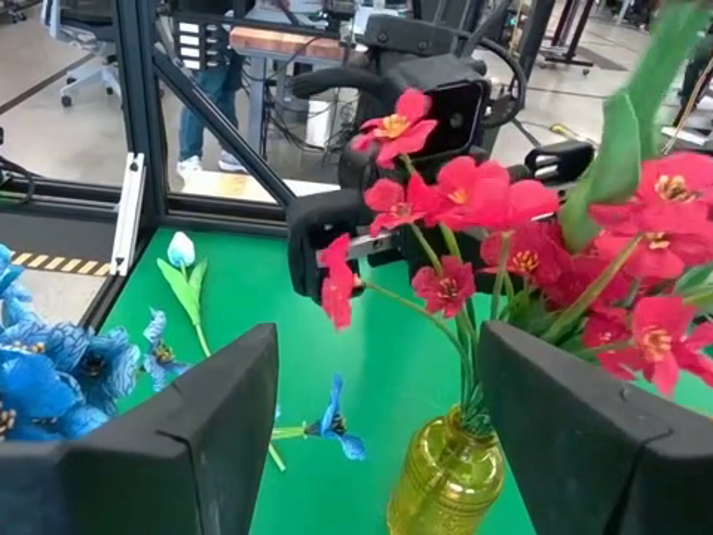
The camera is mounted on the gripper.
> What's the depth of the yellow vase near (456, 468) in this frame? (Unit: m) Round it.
Approximately 0.31 m.
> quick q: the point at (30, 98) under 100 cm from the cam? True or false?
False
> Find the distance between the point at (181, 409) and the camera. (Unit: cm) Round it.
Roughly 6 cm from the viewpoint.
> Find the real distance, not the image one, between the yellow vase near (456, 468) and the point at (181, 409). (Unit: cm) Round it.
It's about 28 cm.
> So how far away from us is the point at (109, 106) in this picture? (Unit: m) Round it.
I'd say 3.09 m.
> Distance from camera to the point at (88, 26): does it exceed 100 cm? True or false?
True
